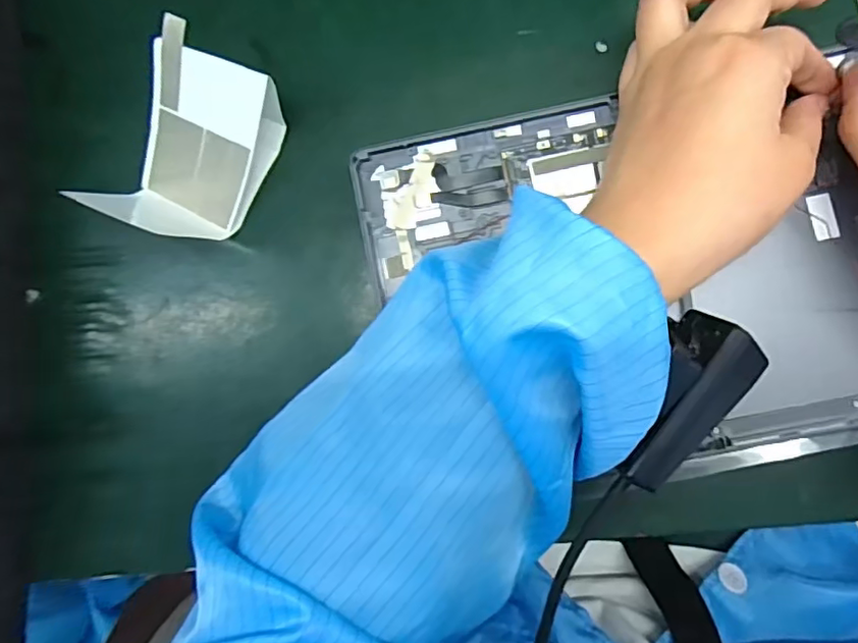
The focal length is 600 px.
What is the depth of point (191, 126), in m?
0.275
